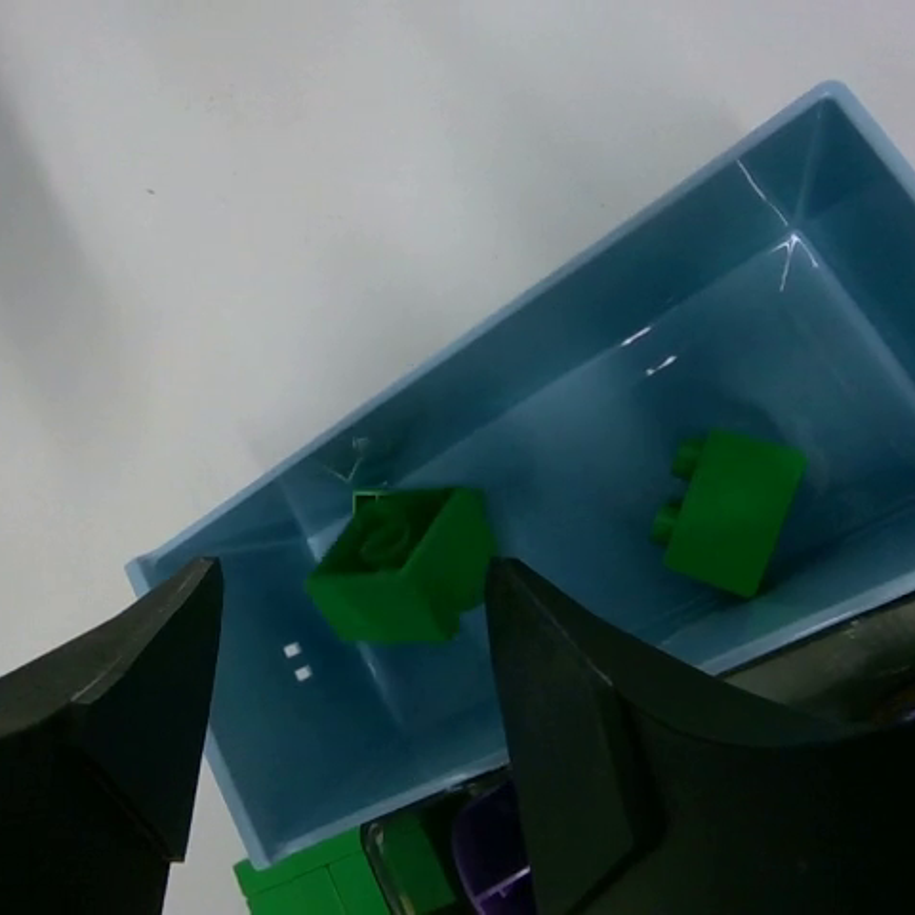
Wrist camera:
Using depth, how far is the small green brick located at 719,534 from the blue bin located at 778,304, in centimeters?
Looks like 6.3 centimeters.
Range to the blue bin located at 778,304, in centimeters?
Close to 17.8 centimeters.
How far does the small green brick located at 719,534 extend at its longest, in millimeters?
I'd put the small green brick located at 719,534 at 31 millimeters.
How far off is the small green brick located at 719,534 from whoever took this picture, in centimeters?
15.5 centimeters or so.
